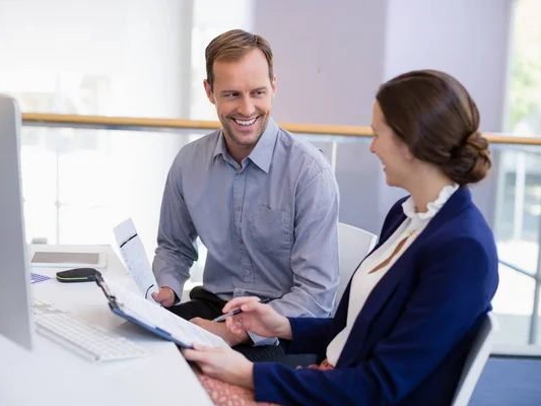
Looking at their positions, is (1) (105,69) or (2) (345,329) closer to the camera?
(2) (345,329)

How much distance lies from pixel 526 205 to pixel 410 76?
3.37 m

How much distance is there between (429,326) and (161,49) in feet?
19.4

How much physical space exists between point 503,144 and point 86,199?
208 cm

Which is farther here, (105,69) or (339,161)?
(105,69)

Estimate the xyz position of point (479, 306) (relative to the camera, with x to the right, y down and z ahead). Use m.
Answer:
(0.33, 0.16, 1.25)

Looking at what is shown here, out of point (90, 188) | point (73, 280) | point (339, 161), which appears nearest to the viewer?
point (73, 280)

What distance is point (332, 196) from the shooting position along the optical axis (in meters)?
1.94

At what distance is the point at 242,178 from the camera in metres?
2.02

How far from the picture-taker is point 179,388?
1.16 meters

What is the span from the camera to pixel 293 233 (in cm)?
196

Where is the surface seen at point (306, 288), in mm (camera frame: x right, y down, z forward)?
(84, 202, 1853)

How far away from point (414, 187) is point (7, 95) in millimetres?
706

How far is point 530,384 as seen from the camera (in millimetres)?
2989

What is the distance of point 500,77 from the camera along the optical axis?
6.32 m

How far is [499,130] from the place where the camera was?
247 inches

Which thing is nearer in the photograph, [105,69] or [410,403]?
[410,403]

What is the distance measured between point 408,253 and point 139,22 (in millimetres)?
5873

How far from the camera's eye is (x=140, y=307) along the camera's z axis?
141cm

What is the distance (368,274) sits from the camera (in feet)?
4.83

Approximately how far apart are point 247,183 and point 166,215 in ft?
0.91

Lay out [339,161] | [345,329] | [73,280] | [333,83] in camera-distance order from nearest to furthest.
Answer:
[345,329] → [73,280] → [339,161] → [333,83]

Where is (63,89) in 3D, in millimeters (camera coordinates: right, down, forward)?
(-1817, -993, 6883)
